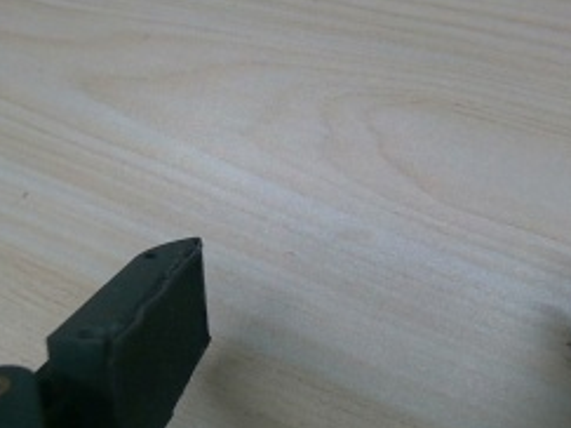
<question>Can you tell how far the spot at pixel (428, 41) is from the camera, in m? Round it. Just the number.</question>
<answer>0.15</answer>
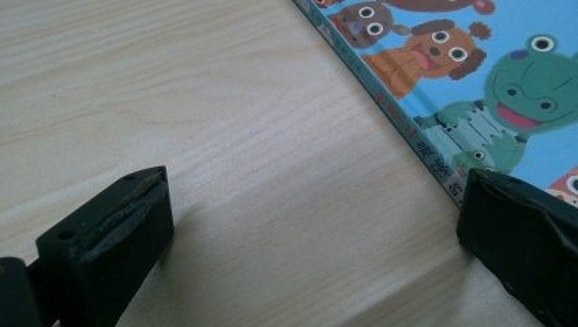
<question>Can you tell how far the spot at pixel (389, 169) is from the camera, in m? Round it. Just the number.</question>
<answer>0.11</answer>
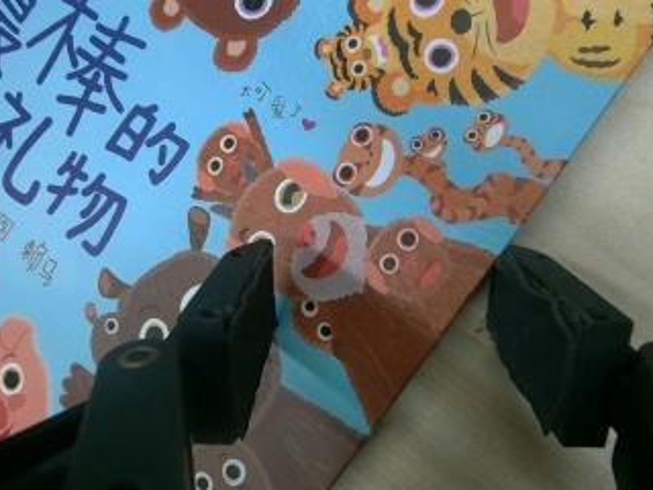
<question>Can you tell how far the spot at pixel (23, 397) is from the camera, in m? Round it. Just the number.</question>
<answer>0.14</answer>
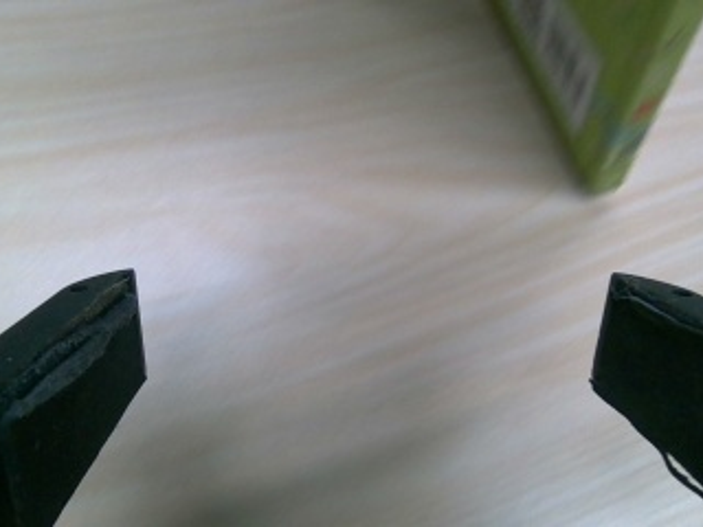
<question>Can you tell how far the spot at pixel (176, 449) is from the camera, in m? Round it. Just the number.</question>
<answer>0.11</answer>
